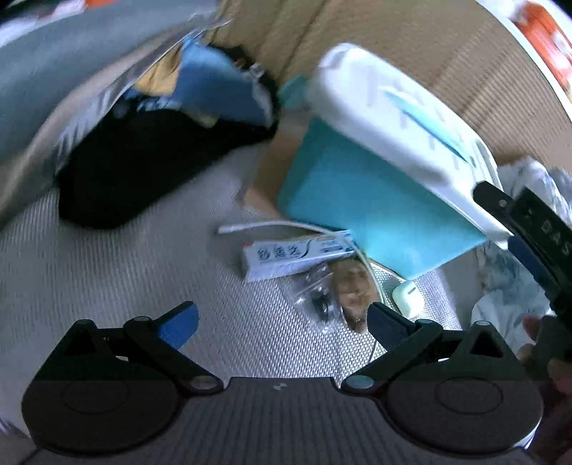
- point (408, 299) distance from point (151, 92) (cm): 39
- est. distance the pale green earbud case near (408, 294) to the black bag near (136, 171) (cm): 34
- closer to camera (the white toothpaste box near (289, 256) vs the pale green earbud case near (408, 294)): white toothpaste box
